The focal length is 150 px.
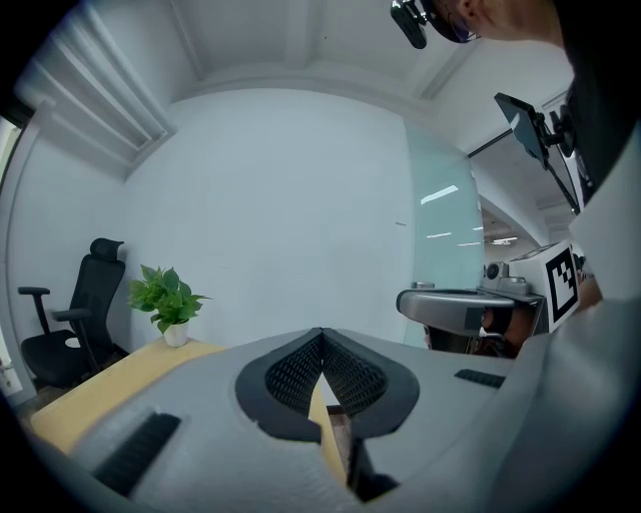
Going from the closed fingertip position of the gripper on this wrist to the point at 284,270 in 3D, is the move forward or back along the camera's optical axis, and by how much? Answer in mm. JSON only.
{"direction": "forward", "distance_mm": 720}

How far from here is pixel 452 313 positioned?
0.317 ft

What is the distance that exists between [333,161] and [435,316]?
3.365ft

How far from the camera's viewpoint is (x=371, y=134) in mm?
935

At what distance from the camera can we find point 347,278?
34.09 inches

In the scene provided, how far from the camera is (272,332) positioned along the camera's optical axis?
0.801 metres

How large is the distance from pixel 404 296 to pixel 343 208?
2.689 feet

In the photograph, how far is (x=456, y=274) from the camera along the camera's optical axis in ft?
2.999

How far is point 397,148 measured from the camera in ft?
3.119

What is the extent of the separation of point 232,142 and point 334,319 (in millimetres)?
1348

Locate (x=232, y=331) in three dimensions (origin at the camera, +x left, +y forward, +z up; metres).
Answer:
(0.516, 0.771, -0.454)

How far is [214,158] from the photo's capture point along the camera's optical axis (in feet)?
2.648

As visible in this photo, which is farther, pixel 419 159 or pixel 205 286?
pixel 419 159

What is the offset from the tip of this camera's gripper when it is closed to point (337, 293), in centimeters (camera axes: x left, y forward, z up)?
(-9.1, 74.5, -16.8)

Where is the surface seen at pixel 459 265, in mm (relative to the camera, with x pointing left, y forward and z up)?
(-1073, 923, -79)

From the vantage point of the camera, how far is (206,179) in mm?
797

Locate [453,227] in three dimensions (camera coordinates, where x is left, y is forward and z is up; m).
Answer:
(-1.020, 0.931, 0.206)

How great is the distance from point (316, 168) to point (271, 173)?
0.928ft

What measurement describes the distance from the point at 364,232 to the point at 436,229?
556mm

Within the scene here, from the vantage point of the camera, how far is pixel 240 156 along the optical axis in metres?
0.830

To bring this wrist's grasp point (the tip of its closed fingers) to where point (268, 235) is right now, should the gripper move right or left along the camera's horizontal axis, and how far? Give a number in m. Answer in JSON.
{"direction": "left", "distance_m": 0.298}

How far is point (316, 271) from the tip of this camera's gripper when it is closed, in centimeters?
74.1

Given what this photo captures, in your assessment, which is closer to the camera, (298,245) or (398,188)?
(298,245)

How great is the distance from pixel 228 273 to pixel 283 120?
43.99 inches

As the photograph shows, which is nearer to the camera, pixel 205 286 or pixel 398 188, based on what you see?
pixel 205 286
